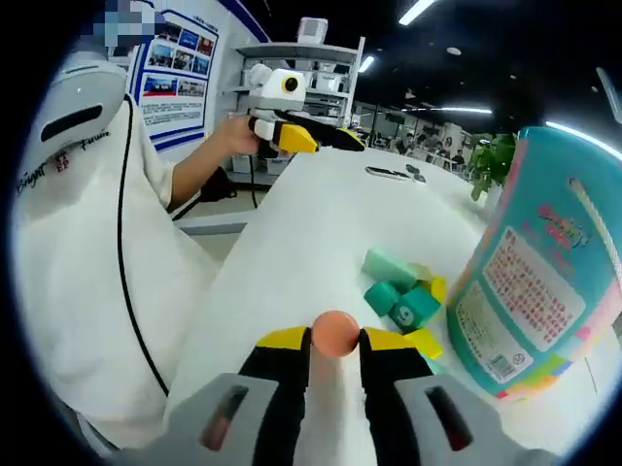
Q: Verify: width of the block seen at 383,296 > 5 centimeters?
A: No
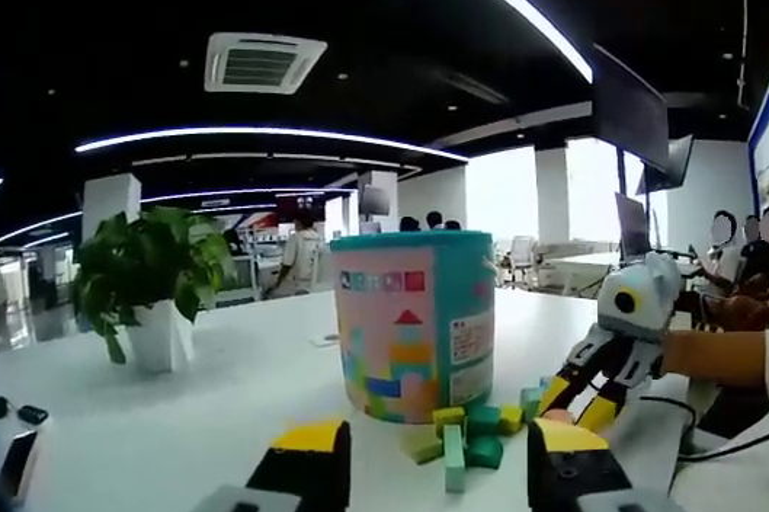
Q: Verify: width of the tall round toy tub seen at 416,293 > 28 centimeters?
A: No
